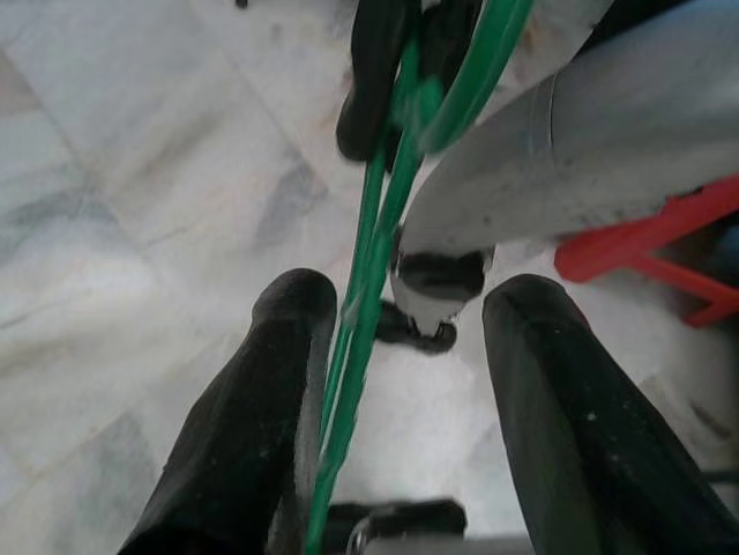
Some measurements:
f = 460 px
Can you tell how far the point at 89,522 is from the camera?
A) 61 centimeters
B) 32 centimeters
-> A)
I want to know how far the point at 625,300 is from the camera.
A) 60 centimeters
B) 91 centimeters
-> B)
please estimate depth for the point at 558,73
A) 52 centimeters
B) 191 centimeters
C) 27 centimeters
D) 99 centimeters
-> C)
